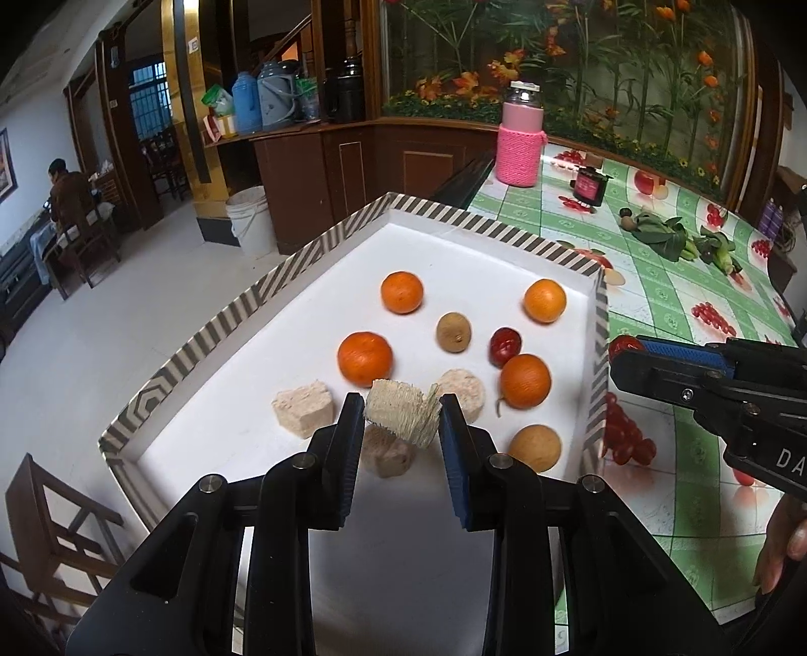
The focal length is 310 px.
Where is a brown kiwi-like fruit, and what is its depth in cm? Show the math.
Location: (453, 332)
Edge pixels: (453, 312), (453, 353)
Apparent size = 353 - 312 = 41 px
True size ≈ 2.7 cm
Distance from the camera = focal length · true size / apparent size = 310 · 2.7 / 41 = 20.4 cm
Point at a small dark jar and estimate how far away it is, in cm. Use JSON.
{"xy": [589, 184], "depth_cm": 41.6}
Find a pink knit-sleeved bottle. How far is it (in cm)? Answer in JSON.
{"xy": [521, 137], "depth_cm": 40.0}
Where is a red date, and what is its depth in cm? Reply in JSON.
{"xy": [503, 346], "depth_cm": 18.9}
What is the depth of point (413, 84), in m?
1.082
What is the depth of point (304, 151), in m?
1.209
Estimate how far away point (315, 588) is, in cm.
10.3
